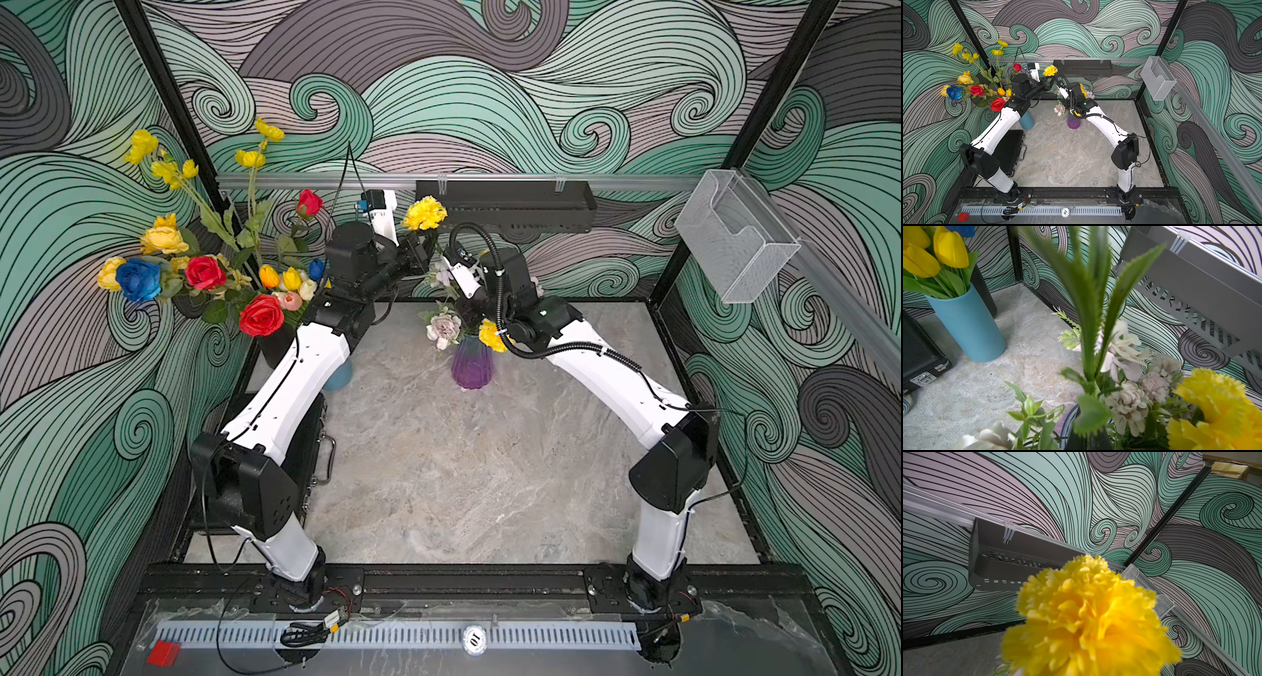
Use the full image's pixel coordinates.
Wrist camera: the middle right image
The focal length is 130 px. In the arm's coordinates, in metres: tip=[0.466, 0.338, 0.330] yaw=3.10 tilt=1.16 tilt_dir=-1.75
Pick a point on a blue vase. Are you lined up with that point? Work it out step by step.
Blue vase: pixel (966, 326)
Spot straight below the gripper: (1049, 434)
Gap right in the picture ≈ -0.227 m
Gap up in the picture ≈ 0.173 m
Picture right, in the arm's axes = (cos(yaw), sin(yaw)) = (cos(3.10), sin(3.10)) = (-0.999, 0.042)
Picture up, in the arm's axes = (-sin(yaw), cos(yaw)) = (-0.042, -0.999)
Move = gap right × picture right + gap up × picture up = -0.227 × (-0.999, 0.042) + 0.173 × (-0.042, -0.999) = (0.220, -0.182) m
Goal = tip + move = (0.466, 0.338) + (0.220, -0.182) = (0.686, 0.156) m
Length of the move = √(0.220² + (-0.182)²) = 0.286 m
Lined up (within 0.02 m)? 0.286 ≥ 0.02, so no
